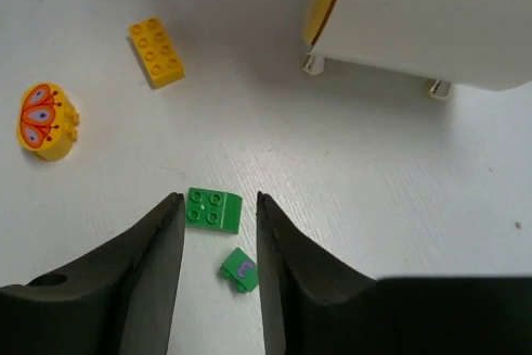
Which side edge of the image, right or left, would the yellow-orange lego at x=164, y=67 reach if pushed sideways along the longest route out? Right
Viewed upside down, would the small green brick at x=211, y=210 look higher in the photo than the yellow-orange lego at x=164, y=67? Yes
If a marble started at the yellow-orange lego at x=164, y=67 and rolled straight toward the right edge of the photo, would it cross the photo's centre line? Yes
